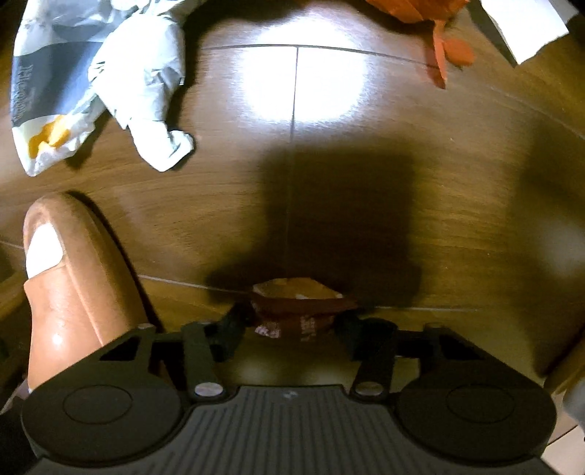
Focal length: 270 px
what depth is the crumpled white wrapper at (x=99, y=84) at about 92 mm
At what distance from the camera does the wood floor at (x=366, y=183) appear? about 128 mm
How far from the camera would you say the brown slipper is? about 126 mm
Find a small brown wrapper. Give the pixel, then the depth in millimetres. (x=300, y=305), 125 mm
